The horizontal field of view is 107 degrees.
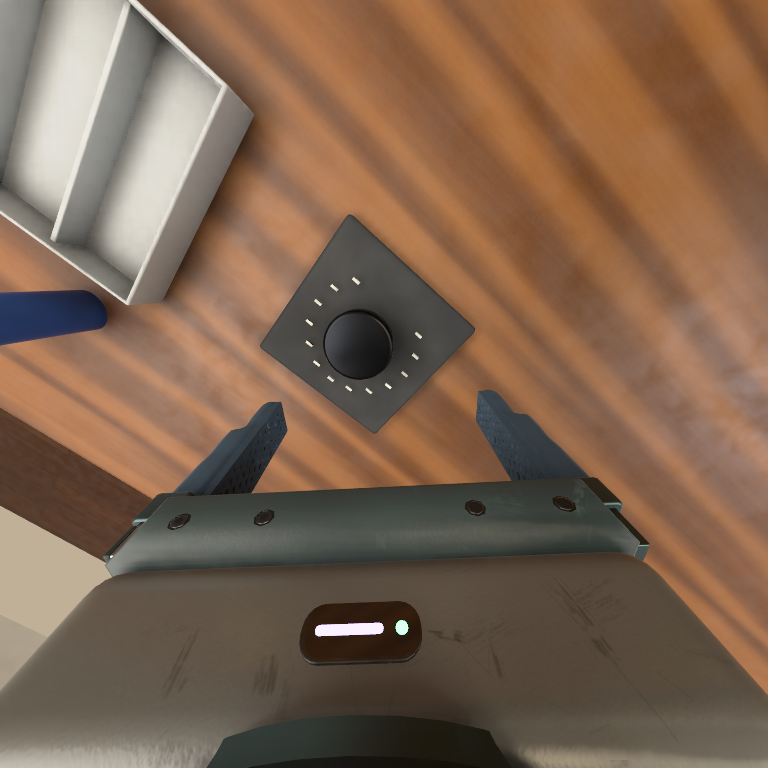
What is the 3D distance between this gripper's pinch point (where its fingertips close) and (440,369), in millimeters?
99

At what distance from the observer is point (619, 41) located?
0.543ft

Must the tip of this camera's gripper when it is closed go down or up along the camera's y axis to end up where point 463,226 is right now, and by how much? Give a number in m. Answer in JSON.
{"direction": "up", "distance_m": 0.130}

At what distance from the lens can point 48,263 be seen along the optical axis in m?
0.23

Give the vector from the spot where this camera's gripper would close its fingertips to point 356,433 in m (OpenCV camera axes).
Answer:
(-0.024, 0.032, 0.108)

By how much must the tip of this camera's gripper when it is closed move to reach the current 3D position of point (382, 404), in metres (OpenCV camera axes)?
(0.001, 0.003, 0.087)

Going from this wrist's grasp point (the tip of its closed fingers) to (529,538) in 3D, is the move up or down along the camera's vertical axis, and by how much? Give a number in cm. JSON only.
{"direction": "down", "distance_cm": 1.6}

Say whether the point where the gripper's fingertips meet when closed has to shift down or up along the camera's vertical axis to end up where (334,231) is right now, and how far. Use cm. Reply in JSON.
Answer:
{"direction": "up", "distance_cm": 13.0}

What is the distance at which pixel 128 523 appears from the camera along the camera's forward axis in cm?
140.3

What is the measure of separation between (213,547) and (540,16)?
0.30 m

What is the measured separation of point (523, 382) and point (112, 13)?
37.3 centimetres

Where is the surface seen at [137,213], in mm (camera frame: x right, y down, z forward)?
(-186, -129, 212)

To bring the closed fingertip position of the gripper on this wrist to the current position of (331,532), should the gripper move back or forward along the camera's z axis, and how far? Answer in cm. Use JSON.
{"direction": "back", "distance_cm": 10.1}

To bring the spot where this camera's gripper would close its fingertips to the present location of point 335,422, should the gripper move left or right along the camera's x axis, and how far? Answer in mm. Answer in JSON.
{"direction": "left", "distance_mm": 44}

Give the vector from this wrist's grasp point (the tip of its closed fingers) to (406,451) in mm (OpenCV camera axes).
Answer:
(24, 50, 111)

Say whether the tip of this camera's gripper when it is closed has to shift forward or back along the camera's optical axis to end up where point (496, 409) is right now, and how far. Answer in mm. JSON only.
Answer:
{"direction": "back", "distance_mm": 27}

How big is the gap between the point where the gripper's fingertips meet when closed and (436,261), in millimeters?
127

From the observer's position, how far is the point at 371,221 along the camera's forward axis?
0.21 meters

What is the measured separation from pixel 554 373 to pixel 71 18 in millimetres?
409

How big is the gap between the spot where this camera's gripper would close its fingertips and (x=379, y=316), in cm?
7.5
